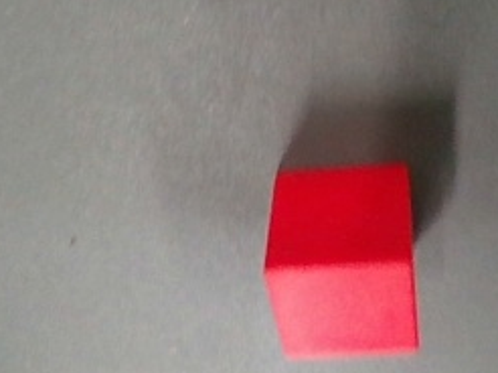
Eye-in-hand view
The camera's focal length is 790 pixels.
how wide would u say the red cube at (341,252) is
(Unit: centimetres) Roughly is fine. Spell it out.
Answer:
three centimetres
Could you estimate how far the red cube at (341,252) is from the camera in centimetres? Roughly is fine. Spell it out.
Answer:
nineteen centimetres
